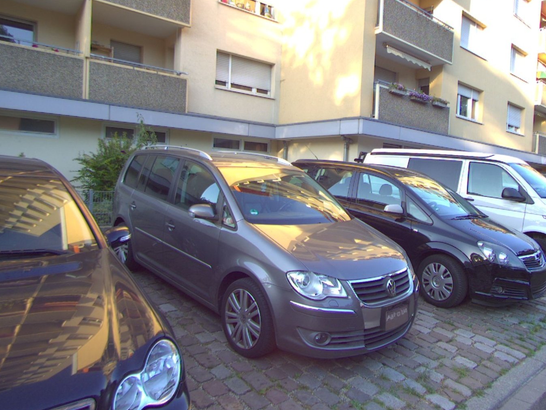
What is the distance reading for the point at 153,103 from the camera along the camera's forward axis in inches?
475

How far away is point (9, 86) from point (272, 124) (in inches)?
299

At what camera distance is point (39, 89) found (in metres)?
10.4

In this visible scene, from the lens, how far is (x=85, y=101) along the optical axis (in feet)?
35.2

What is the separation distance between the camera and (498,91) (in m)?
17.9

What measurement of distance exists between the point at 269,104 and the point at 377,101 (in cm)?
434

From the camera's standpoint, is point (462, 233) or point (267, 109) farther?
point (267, 109)

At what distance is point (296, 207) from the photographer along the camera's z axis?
13.4 feet

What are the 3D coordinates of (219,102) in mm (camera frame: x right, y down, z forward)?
(-1792, -3330, 13604)

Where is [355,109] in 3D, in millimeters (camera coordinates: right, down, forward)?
(2545, -2822, 12161)

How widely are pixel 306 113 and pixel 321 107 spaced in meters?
0.77

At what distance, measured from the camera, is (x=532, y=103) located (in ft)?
68.0

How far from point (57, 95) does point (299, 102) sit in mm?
7521

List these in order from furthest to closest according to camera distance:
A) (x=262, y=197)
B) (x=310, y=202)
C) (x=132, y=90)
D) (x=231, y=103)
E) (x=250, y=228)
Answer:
(x=231, y=103) → (x=132, y=90) → (x=262, y=197) → (x=310, y=202) → (x=250, y=228)

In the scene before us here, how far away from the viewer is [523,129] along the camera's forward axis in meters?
20.6

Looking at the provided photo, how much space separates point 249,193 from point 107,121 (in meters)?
8.68

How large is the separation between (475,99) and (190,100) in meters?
12.8

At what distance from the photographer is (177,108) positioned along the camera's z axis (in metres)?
12.4

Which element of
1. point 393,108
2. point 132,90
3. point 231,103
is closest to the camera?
point 132,90

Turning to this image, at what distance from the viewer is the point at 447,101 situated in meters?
14.2

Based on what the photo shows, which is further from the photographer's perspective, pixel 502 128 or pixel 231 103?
pixel 502 128

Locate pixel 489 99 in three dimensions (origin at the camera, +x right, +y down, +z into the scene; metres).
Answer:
(9.68, -4.55, 17.36)

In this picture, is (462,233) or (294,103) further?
(294,103)
